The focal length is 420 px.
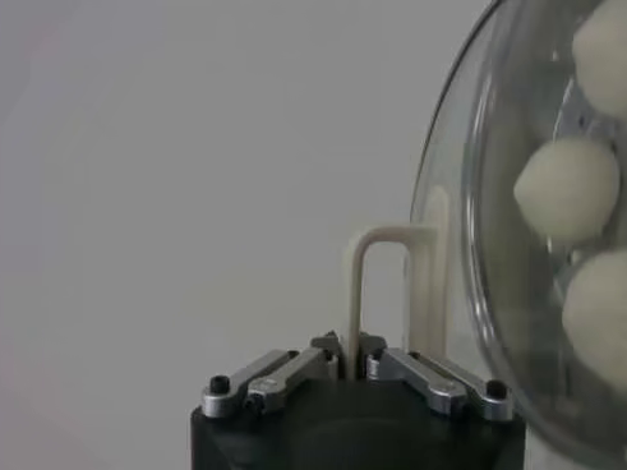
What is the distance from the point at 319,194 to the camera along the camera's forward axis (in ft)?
1.87

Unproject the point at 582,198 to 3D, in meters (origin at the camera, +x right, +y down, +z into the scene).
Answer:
(0.170, -0.023, 0.257)

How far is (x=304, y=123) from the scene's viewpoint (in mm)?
570

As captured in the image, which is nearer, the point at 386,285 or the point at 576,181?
the point at 576,181

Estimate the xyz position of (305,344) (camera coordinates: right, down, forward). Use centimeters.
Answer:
(-1.0, 14.6, 56.4)

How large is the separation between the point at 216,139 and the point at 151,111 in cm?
9.0

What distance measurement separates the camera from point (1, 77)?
568mm

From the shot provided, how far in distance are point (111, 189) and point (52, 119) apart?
0.392 ft

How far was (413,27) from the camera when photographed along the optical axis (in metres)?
0.53

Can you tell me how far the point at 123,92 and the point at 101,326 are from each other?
31.0 centimetres

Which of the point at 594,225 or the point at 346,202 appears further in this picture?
the point at 346,202

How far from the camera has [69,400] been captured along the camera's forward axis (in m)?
0.57

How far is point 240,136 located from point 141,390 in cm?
36.4

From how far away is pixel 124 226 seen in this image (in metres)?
0.57

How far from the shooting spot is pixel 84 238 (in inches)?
22.50

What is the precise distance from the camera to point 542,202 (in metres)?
0.27
